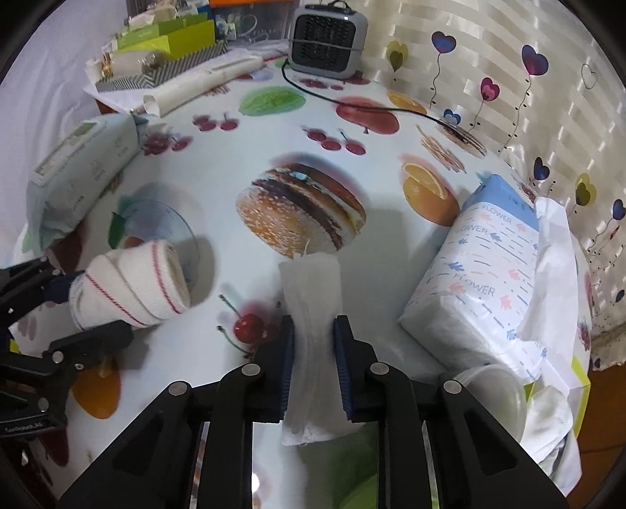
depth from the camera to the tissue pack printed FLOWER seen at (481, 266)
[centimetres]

roughly 10.1 cm

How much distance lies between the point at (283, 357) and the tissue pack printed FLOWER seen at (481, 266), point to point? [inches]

roughly 4.1 in

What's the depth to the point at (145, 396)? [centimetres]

roughly 10.8 cm

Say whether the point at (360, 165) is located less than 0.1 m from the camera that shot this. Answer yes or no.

no

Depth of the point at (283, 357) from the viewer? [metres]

roughly 0.086 m

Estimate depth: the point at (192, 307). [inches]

roughly 5.5 in

